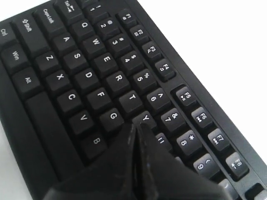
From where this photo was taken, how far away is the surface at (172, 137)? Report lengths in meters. about 0.147 meters
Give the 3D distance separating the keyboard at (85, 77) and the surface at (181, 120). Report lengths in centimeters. about 7.9 centimeters
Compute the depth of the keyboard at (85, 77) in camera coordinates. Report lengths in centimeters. about 15.8 centimeters
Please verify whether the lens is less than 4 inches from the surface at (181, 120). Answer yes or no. no
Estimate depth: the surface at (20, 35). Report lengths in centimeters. about 16.8 centimeters
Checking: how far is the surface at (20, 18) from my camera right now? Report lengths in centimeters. about 17.3 centimeters
